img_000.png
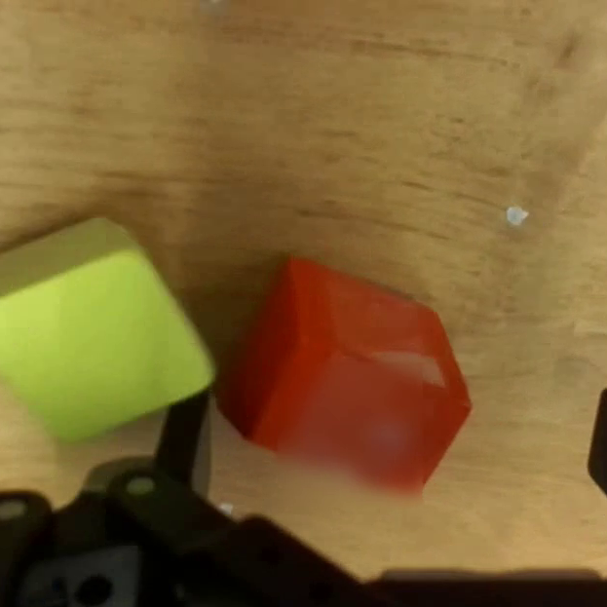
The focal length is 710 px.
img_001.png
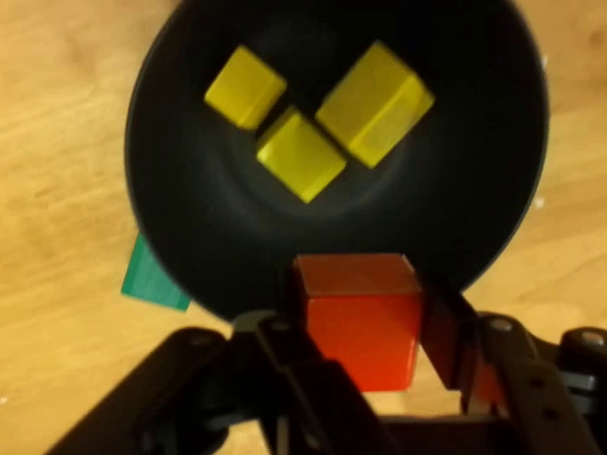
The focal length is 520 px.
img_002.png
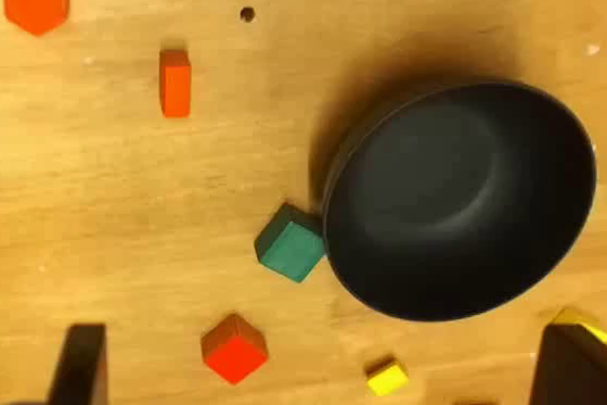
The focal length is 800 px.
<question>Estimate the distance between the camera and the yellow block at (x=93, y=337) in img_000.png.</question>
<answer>around 121 mm</answer>
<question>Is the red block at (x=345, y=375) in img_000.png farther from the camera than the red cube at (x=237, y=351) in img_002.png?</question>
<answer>no</answer>
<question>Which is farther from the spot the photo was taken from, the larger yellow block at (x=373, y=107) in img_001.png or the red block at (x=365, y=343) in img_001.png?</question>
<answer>the larger yellow block</answer>
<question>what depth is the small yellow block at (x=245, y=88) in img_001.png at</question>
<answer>around 229 mm</answer>
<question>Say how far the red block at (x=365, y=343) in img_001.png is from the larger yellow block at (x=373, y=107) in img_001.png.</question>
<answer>around 119 mm</answer>
